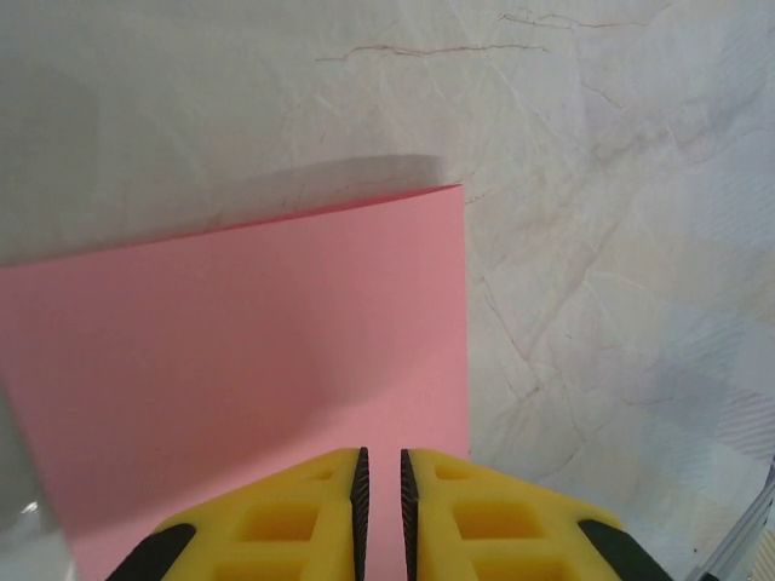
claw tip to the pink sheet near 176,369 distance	2 in.
